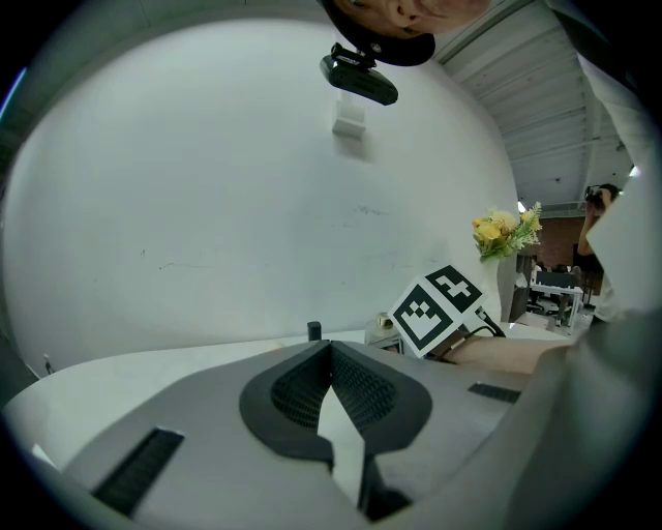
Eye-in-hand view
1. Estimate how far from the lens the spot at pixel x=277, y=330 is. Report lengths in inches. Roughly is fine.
14in
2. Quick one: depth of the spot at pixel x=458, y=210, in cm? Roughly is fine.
53cm
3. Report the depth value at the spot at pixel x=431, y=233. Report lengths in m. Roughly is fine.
0.48m
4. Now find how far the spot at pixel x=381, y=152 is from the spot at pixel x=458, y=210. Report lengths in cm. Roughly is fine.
43cm
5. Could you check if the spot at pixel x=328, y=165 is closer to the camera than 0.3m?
Nope
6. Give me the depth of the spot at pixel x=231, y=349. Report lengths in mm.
301mm
